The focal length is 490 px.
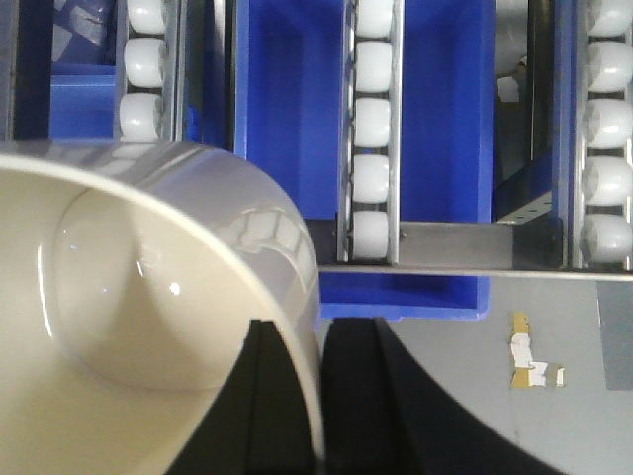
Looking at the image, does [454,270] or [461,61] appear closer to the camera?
[454,270]

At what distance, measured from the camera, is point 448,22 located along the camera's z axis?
776 mm

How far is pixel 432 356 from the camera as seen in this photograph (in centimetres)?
91.3

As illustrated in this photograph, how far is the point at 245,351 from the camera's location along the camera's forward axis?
9.6 centimetres

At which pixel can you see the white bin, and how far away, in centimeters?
(128, 298), 17.4 centimeters

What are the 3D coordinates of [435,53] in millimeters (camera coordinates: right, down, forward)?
(195, -272, 804)

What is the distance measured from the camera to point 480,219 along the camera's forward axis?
0.68m

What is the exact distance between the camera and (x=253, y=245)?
0.330 ft

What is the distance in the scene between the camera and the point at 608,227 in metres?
0.29

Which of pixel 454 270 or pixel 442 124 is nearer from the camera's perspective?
pixel 454 270

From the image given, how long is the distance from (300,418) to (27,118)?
10.80 inches

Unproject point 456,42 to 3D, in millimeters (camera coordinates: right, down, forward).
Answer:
(221, -281, 777)

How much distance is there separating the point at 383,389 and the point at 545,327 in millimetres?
949

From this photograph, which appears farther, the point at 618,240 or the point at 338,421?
the point at 618,240

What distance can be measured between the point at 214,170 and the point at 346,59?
22.9 cm

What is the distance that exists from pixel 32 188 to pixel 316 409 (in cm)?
11.8

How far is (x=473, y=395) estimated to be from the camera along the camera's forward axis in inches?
36.44

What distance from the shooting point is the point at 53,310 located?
17.5 cm
